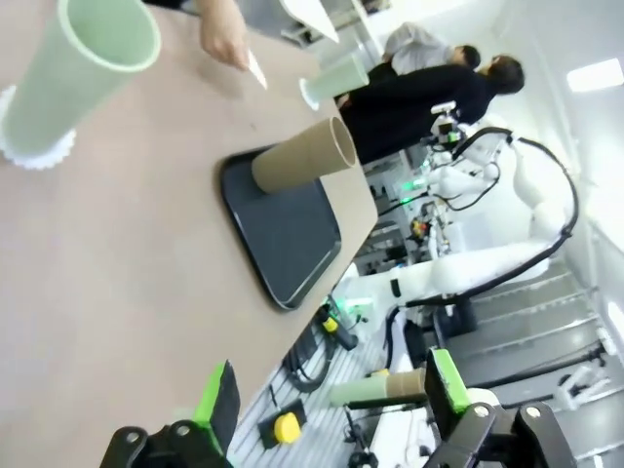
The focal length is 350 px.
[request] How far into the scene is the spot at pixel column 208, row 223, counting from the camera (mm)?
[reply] ~455 mm
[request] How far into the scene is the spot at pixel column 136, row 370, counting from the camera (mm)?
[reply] ~301 mm
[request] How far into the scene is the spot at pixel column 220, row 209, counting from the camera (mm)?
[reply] ~485 mm
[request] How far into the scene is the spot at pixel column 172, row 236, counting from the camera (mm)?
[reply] ~394 mm
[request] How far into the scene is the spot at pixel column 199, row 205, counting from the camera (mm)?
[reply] ~447 mm
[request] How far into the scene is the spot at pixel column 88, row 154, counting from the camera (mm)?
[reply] ~311 mm
